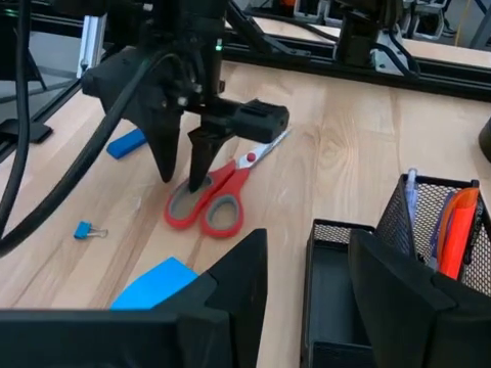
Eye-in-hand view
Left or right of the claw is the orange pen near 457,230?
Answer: right
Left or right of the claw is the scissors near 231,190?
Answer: left
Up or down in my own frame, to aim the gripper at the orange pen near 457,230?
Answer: down
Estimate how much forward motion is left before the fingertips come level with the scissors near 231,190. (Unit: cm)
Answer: about 21.3 centimetres
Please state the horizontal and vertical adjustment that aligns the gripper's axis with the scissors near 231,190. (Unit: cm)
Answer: left 5.4 centimetres / down 6.6 centimetres
